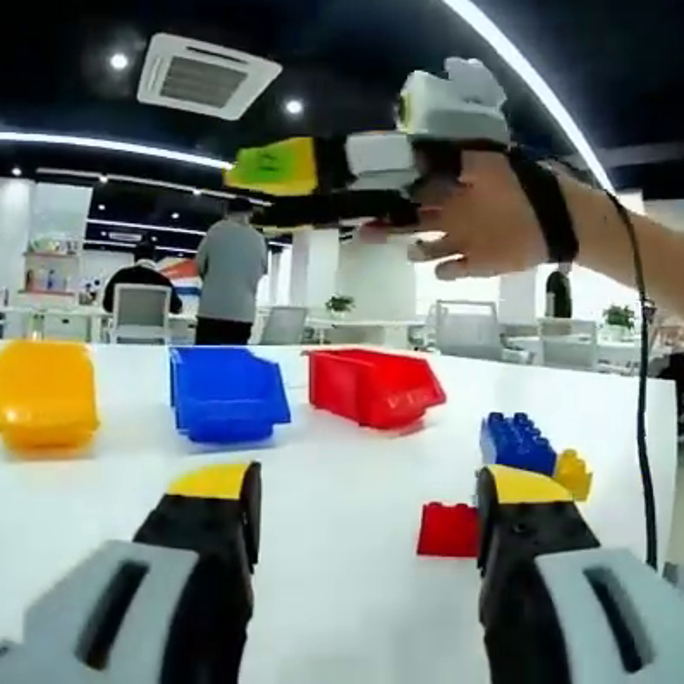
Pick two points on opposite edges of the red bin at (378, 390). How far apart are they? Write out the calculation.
Physical span: about 18.0 cm
Edges: (310, 389), (440, 389)
Apparent span = 440 - 310 = 130 px
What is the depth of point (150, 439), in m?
0.305
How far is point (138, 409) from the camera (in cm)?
38.4
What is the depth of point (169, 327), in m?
2.535
